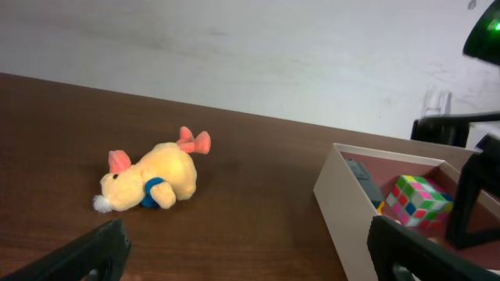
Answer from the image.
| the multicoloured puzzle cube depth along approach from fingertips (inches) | 8.4 |
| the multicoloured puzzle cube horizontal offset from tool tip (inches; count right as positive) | 9.6 |
